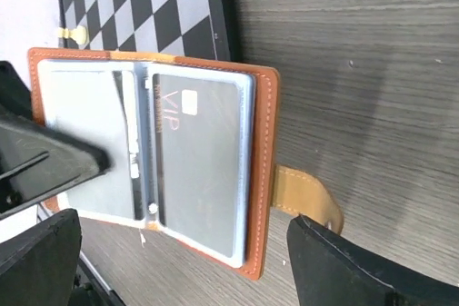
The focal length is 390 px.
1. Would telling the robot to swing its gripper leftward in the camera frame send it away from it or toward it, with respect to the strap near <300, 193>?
Away from it
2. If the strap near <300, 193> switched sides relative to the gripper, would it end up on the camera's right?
No
